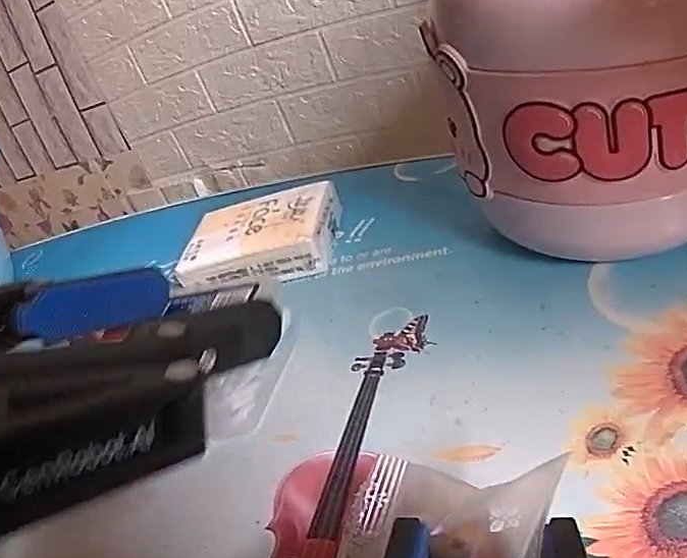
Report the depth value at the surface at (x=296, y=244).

0.240m

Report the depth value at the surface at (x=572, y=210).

0.180m

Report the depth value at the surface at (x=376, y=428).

0.176m

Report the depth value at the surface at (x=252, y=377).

0.216m

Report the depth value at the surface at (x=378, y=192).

0.291m

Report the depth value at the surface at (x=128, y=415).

0.113m

